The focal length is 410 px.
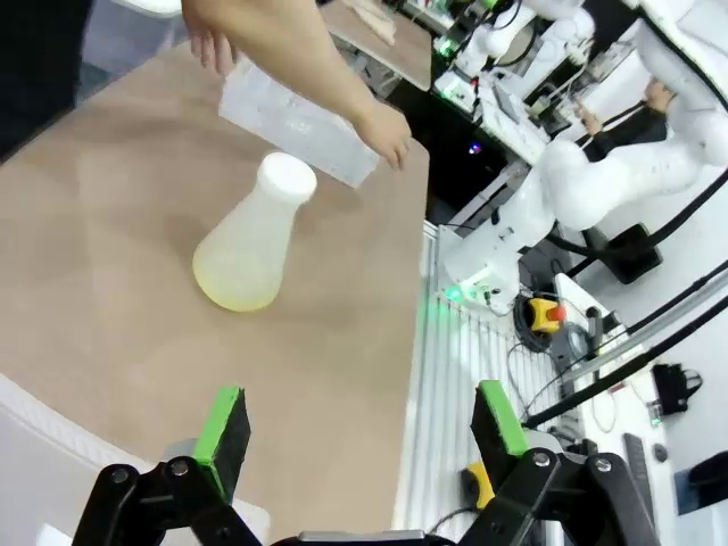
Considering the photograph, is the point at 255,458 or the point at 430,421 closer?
the point at 255,458

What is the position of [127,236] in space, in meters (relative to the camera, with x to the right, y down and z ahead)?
(-0.266, -0.051, 0.414)

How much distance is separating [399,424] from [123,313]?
0.33 m

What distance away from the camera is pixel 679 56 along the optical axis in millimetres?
477

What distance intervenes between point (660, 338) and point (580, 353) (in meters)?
1.75

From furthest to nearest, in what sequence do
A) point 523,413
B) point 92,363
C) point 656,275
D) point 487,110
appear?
point 656,275, point 487,110, point 523,413, point 92,363

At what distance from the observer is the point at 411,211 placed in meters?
0.75

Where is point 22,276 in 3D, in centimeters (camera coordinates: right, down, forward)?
(-34.6, -0.4, 31.6)

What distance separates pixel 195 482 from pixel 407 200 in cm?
71.1

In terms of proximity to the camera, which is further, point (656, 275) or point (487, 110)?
point (656, 275)

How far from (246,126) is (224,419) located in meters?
0.60

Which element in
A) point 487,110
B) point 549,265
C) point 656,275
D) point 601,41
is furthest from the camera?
point 601,41

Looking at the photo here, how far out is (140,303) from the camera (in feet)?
1.26

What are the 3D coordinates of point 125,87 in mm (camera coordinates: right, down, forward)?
(-379, -310, 532)

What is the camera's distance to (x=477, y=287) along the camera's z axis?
0.89 m

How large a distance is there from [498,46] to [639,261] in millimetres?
1819

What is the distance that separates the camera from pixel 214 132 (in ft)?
1.92

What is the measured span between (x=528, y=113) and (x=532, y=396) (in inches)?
89.77

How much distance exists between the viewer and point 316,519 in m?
0.35

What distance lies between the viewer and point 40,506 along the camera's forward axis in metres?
0.22

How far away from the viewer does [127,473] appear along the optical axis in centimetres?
9.1

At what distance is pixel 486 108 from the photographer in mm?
1827
